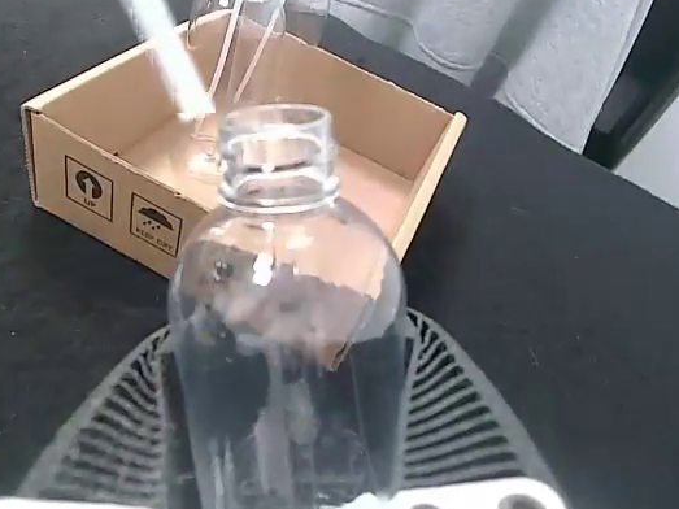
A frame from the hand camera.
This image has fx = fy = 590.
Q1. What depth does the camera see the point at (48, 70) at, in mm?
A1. It's roughly 321 mm from the lens.

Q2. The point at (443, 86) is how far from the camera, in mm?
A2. Roughly 450 mm from the viewpoint.

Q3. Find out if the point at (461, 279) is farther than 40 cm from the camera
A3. nope

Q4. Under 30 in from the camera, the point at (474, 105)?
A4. yep

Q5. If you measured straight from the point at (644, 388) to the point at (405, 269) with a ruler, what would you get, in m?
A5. It's about 0.126 m.

